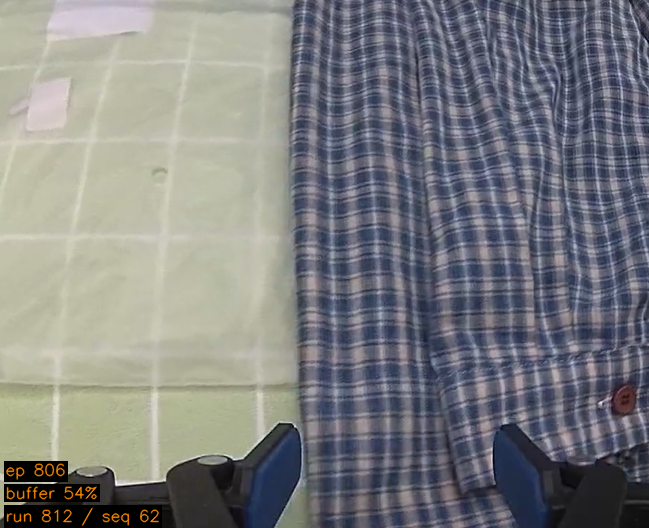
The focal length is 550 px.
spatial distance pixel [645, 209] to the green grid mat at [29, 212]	262 mm
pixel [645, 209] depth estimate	216 mm
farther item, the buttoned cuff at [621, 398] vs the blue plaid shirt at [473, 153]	The blue plaid shirt
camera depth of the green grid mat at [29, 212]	204 mm
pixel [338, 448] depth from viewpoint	174 mm
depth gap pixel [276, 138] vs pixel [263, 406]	45 mm
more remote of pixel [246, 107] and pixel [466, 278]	Pixel [246, 107]
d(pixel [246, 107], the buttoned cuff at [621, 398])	202 mm
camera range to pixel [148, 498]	89 mm
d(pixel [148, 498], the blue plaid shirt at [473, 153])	187 mm
